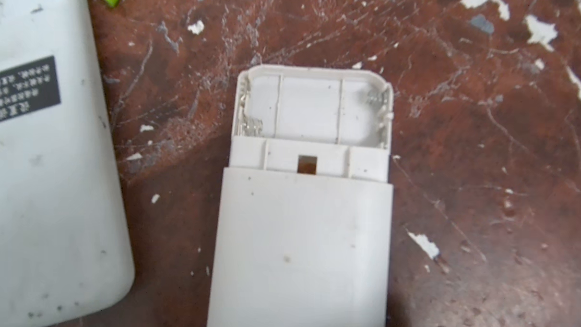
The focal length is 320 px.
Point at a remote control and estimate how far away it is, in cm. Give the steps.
Location: (296, 267)
Endpoints: (214, 257), (388, 268)
Apparent span = sqrt((388 - 214)**2 + (268 - 257)**2) = 174 px
True span ~ 5.2 cm
Distance = focal length * true span / apparent span = 320 * 5.2 / 174 = 9.6 cm
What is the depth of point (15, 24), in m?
0.12
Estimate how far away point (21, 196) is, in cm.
10.7
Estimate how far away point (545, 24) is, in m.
0.12
